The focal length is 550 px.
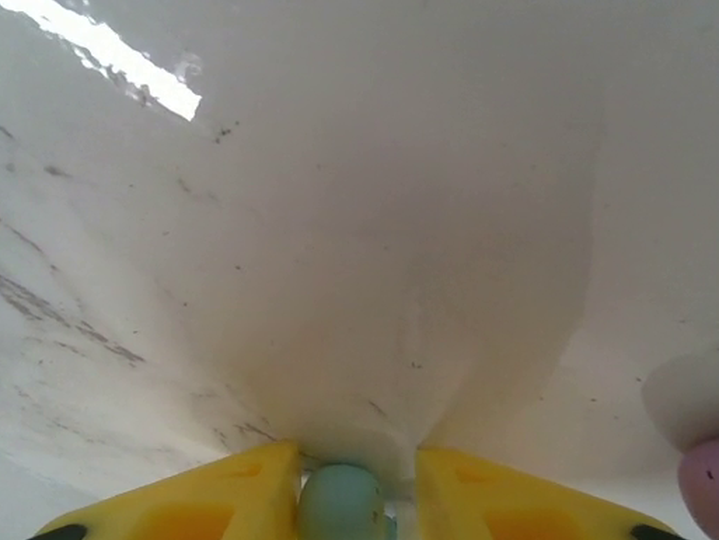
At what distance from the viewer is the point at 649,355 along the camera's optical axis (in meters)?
0.072

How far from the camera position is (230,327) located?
73 millimetres

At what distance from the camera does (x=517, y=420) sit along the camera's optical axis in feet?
0.271

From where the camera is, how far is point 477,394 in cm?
7.9

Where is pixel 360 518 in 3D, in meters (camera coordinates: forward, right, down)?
(0.085, 0.000, 0.038)

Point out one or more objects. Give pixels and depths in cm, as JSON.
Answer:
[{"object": "teal earbud", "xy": [341, 523], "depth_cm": 8.4}]

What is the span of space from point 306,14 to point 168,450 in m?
0.076

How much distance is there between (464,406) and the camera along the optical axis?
0.266ft

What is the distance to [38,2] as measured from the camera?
0.157 ft

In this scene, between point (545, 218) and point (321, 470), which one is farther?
point (321, 470)

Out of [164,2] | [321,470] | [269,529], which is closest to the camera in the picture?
[164,2]

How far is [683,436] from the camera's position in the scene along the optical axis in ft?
0.272

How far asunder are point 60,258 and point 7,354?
24 mm

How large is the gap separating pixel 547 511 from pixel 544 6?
0.193 feet

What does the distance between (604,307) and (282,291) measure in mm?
39

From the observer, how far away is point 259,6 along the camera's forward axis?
0.155 ft

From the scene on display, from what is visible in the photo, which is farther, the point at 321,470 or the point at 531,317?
the point at 321,470

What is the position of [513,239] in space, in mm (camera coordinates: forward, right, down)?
(61, 17, -3)
